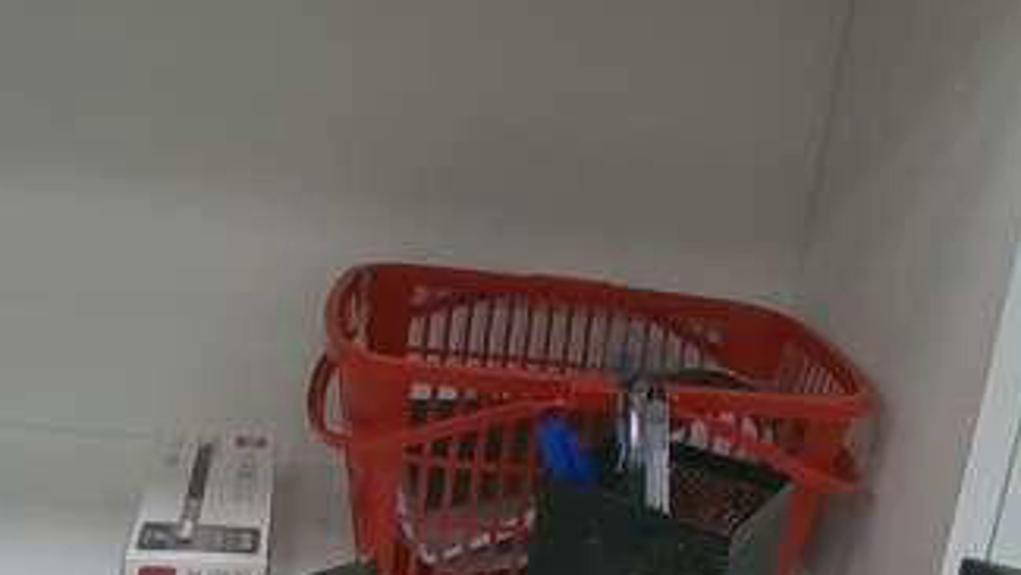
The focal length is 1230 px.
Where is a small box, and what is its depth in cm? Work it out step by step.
Position in the image: (199, 551)
Endpoints: (139, 514), (267, 519)
Apparent span = sqrt((267 - 139)^2 + (519 - 514)^2) = 128 px
True span ≈ 5.5 cm
Depth = focal length * true span / apparent span = 1230 * 5.5 / 128 = 52.9 cm
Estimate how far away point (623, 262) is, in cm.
68.8
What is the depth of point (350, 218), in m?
0.658
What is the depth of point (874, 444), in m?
0.578
